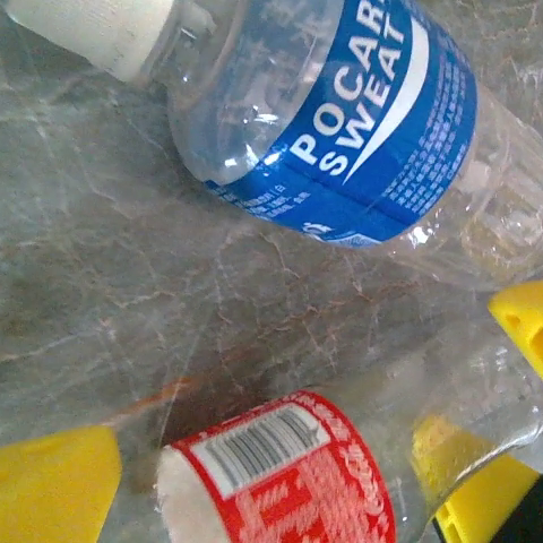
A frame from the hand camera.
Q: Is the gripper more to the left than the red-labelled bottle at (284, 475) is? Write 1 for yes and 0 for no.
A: 0
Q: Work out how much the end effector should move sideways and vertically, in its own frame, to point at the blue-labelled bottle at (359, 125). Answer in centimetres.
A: Shift 0.4 cm right and 6.0 cm up.
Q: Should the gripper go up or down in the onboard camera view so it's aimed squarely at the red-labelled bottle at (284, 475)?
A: Should be down.
